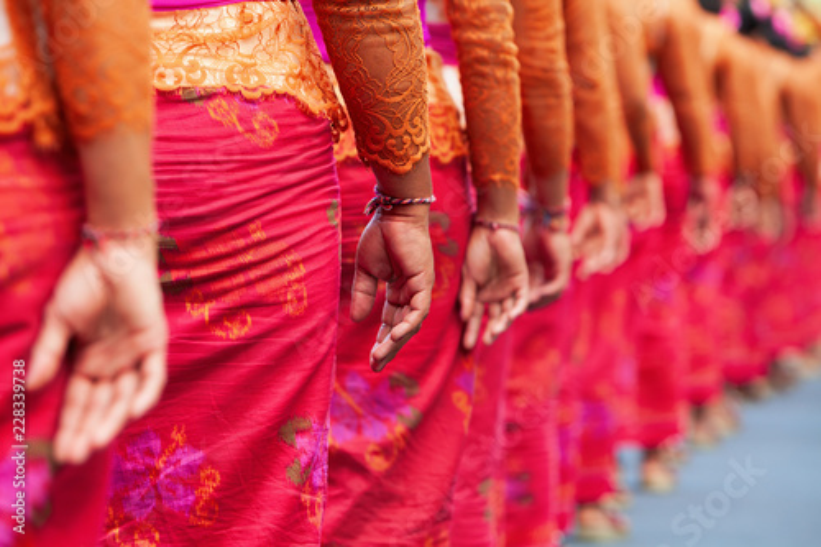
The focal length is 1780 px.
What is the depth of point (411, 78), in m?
1.714
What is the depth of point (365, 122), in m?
1.725
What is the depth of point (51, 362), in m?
1.365
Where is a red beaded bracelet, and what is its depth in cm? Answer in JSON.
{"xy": [115, 234], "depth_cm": 140.6}
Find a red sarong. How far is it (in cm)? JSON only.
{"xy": [403, 396], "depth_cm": 194.6}
